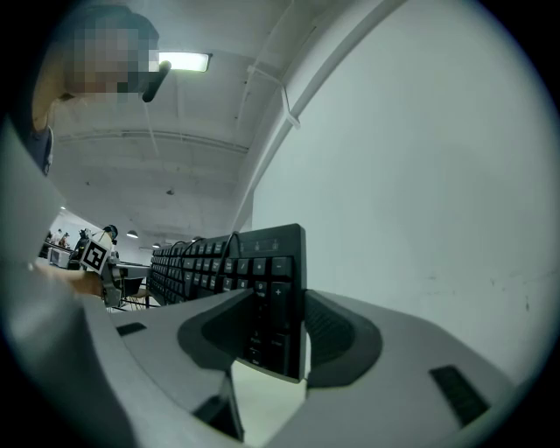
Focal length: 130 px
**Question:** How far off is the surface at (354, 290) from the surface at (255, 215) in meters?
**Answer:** 1.26 meters.

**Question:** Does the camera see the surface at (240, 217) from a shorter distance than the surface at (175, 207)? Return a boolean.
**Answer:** True

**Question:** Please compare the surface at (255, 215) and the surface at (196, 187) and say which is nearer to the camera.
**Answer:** The surface at (255, 215).

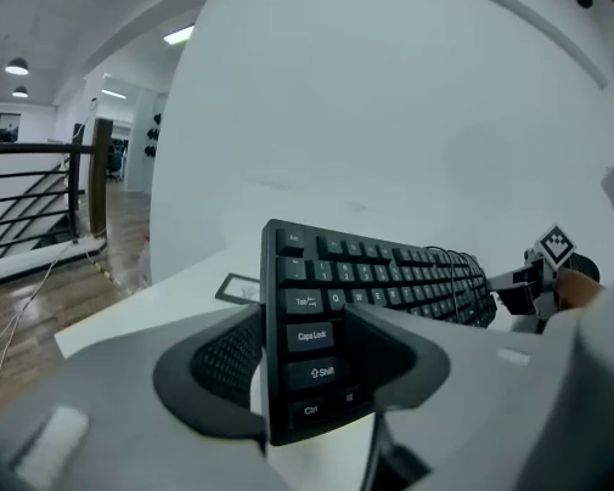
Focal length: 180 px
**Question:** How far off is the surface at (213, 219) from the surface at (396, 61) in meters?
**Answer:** 0.90 meters.

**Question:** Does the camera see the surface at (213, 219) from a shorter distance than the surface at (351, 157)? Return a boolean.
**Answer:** False

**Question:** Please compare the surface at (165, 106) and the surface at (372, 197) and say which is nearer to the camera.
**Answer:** The surface at (372, 197).

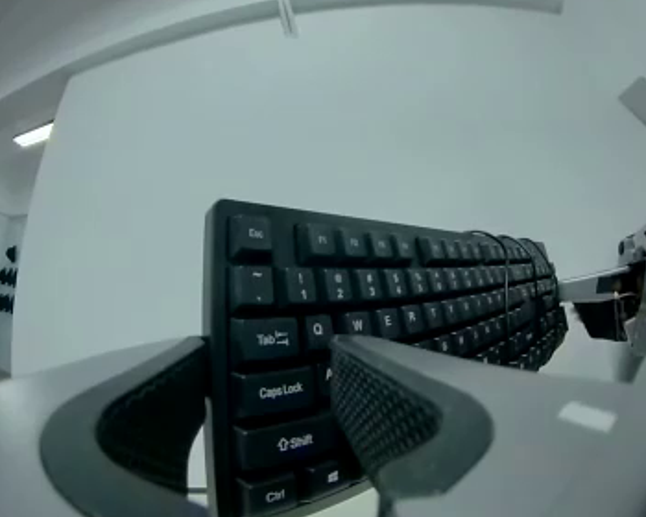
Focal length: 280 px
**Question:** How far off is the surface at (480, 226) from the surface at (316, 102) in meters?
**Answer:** 0.54 meters.

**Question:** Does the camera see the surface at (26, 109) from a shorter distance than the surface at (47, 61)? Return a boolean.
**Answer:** False

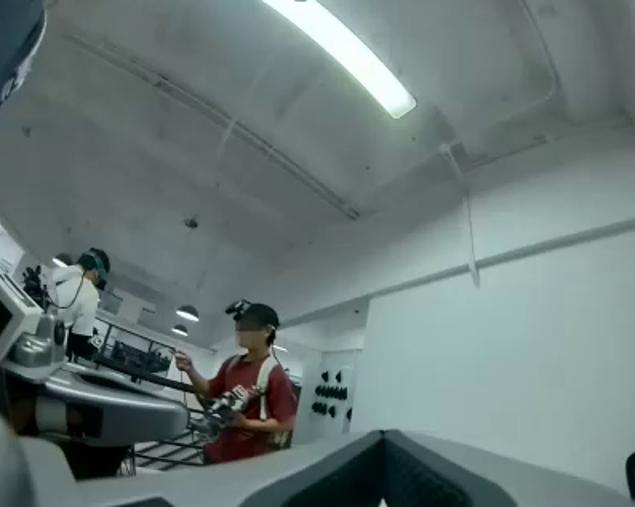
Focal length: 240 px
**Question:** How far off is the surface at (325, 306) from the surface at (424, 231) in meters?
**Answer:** 1.36 meters.

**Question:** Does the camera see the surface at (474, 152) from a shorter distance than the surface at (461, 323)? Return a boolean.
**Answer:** False

